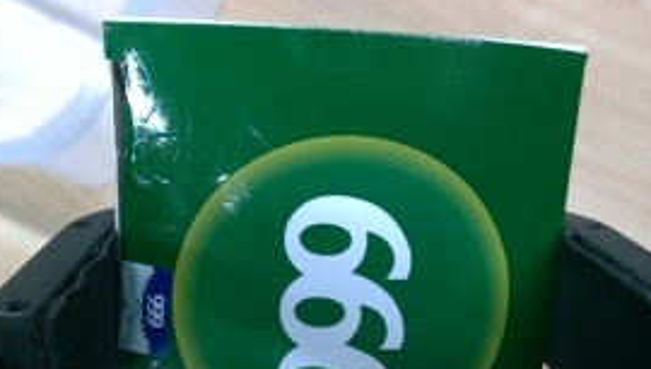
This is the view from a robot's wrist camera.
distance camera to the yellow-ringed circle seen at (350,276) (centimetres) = 8.3
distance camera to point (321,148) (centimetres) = 8.2
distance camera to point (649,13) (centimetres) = 30.9
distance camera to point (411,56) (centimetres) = 8.1
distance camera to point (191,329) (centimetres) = 8.2
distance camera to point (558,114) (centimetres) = 8.5
